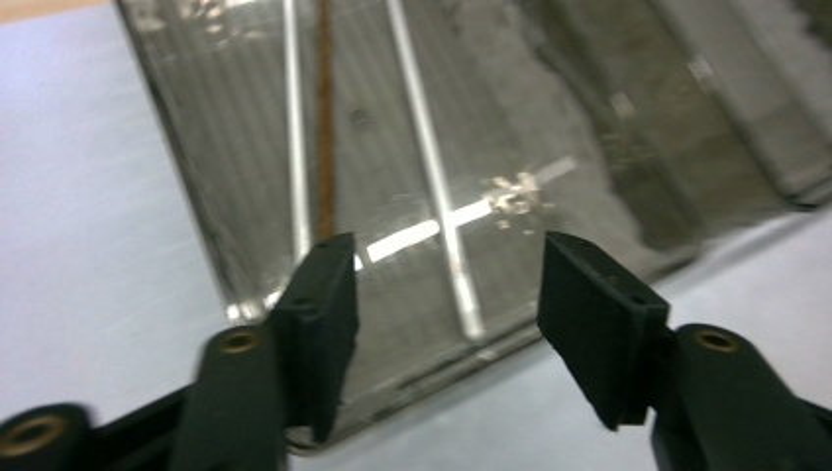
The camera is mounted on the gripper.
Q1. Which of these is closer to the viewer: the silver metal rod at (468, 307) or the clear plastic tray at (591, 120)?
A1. the silver metal rod

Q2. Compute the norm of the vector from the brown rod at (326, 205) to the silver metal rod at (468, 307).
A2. 85 mm

